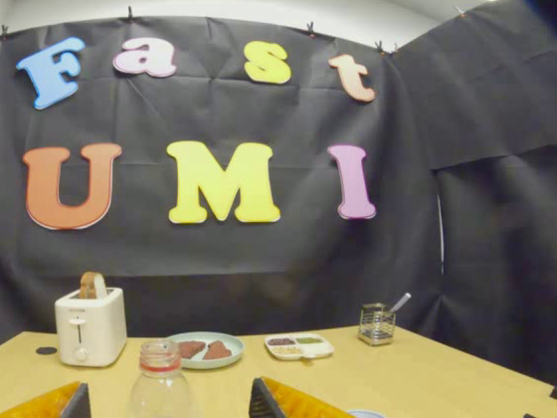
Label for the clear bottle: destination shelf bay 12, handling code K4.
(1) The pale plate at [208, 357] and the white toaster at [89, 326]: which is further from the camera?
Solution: Probably the pale plate.
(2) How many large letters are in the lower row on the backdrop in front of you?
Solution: Three letters
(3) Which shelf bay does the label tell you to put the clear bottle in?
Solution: The label says the clear bottle goes in shelf bay 12.
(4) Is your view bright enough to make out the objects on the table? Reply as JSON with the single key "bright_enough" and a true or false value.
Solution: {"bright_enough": true}
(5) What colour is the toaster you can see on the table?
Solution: White
